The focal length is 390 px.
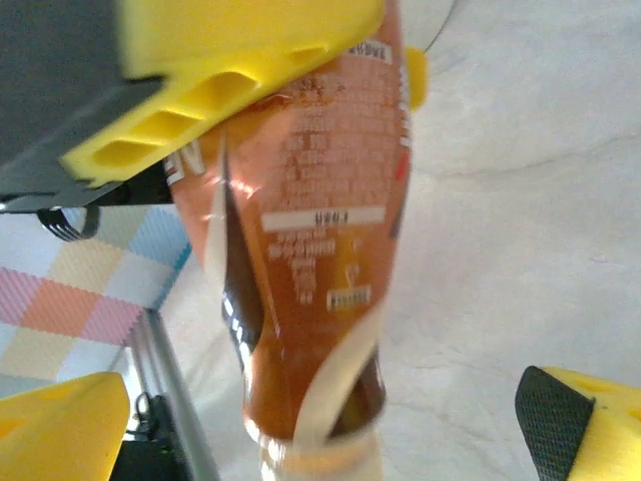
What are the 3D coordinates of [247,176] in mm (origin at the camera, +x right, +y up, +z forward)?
(-13, 12, 75)

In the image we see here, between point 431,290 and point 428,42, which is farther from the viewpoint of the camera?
point 428,42

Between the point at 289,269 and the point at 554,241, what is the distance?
0.741 ft

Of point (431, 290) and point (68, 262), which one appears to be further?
point (68, 262)

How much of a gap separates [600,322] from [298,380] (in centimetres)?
20.3

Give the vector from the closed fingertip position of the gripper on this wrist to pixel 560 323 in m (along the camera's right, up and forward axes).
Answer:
(0.139, -0.012, 0.131)

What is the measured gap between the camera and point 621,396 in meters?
0.072

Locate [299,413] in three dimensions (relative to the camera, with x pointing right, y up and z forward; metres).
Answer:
(-0.003, -0.037, 0.084)

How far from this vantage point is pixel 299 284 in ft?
0.257

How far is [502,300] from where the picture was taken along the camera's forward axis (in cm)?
25.3

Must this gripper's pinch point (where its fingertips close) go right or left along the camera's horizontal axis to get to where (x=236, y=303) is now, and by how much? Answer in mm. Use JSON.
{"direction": "left", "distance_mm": 19}

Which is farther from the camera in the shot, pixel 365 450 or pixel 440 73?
pixel 440 73

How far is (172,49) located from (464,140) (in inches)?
12.31

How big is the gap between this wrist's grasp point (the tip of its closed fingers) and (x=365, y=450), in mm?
18

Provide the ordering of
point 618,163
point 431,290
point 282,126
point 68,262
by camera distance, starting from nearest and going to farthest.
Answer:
1. point 282,126
2. point 618,163
3. point 431,290
4. point 68,262

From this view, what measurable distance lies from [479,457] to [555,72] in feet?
0.885

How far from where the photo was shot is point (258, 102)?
7.0cm

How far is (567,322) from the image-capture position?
0.728ft

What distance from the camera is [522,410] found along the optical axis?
91 millimetres

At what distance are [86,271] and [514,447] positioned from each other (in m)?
0.640

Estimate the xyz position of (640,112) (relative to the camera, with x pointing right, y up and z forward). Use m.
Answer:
(0.196, 0.078, 0.236)

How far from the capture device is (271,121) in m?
0.071

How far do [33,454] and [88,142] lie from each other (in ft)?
0.172

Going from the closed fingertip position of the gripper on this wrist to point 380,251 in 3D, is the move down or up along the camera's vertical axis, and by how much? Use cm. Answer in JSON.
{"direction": "up", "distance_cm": 3.3}

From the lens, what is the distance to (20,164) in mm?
61

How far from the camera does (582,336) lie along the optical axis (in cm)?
21.4

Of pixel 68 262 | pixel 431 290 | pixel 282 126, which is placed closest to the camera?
pixel 282 126
